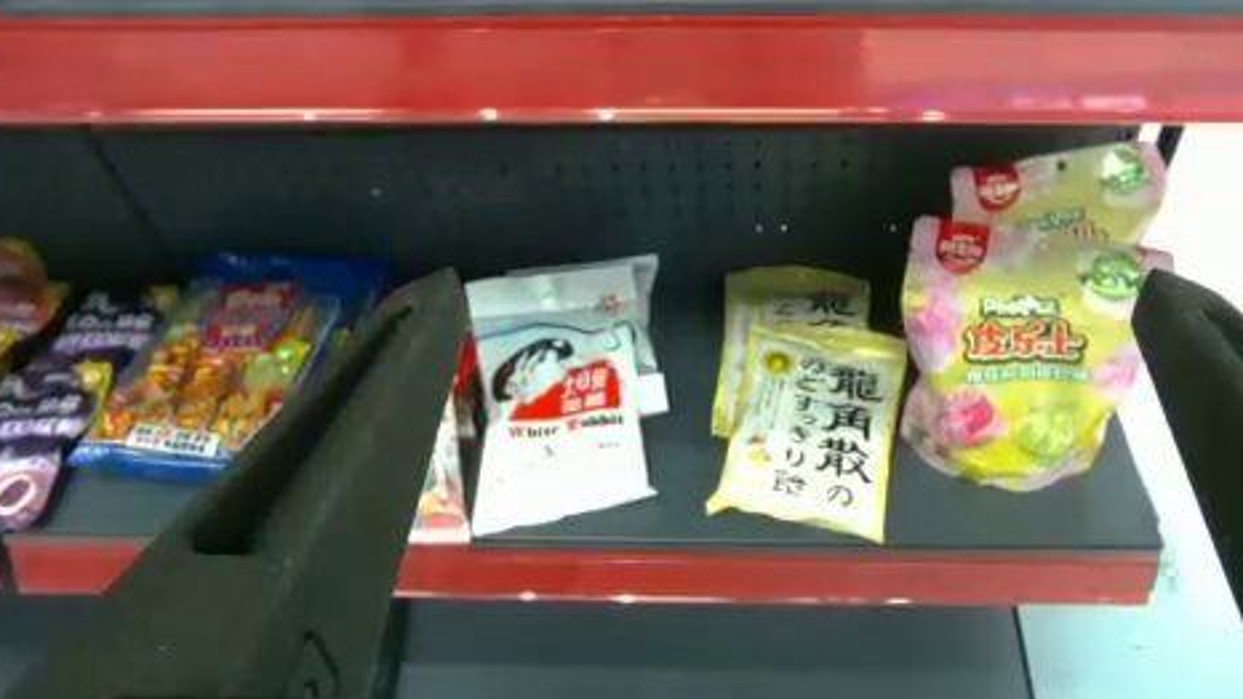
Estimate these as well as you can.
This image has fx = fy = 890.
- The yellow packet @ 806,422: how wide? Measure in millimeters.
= 121
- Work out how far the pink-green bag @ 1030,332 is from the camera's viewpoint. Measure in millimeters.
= 606
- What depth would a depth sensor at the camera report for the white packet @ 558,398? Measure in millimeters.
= 698
